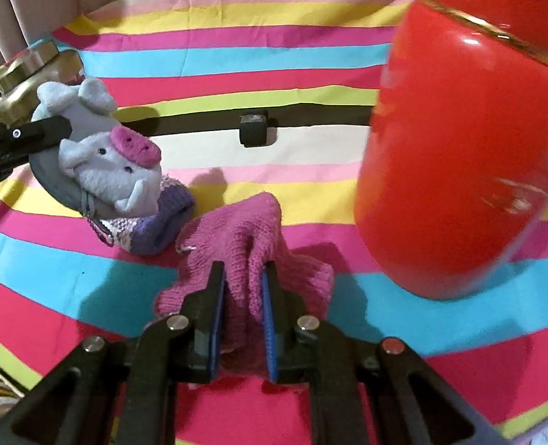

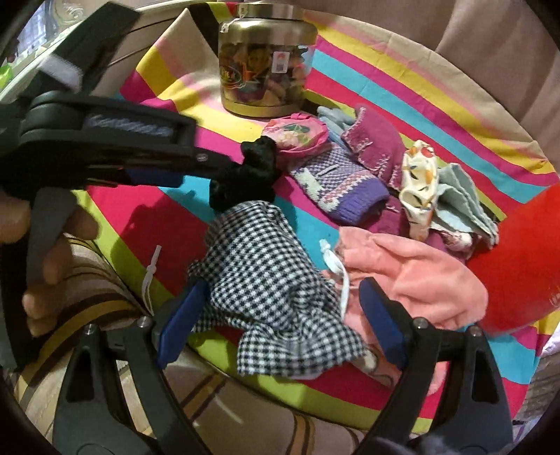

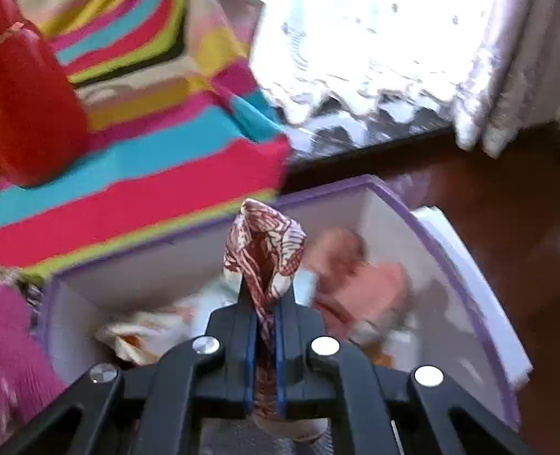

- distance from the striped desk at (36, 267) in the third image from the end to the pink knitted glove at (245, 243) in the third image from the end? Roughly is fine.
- Approx. 0.27 m.
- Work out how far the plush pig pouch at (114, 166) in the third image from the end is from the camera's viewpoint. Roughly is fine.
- Approx. 0.14 m.
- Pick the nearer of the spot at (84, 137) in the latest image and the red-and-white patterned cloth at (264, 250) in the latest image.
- The red-and-white patterned cloth at (264, 250) in the latest image.
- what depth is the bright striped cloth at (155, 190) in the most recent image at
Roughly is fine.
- Approx. 0.30 m.
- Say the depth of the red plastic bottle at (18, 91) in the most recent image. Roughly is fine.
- Approx. 0.23 m.
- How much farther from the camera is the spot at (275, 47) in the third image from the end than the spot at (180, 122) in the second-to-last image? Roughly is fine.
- 0.33 m.
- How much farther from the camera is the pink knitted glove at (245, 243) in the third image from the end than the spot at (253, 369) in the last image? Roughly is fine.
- 0.04 m.
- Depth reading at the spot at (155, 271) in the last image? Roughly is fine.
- Approx. 0.27 m.
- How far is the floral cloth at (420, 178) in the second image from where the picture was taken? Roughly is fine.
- Approx. 0.17 m.
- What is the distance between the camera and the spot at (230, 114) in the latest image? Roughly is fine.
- Approx. 0.35 m.
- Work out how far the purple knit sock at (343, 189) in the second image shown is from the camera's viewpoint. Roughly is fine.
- Approx. 0.20 m.
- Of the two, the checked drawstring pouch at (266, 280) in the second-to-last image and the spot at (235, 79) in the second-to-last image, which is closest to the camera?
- The checked drawstring pouch at (266, 280) in the second-to-last image.
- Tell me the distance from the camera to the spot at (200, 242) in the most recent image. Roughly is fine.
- Approx. 0.27 m.
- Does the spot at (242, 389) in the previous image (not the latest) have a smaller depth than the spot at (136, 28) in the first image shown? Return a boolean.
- True
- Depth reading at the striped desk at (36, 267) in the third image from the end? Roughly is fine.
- Approx. 0.22 m.
